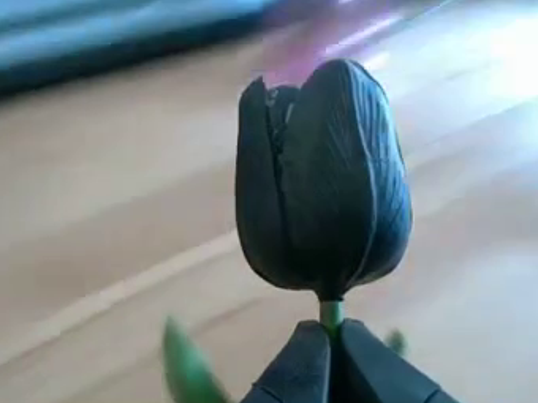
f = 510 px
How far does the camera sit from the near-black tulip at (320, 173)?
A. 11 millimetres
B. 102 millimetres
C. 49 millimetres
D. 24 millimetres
B. 102 millimetres
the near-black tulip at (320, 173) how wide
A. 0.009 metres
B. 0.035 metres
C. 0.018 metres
B. 0.035 metres
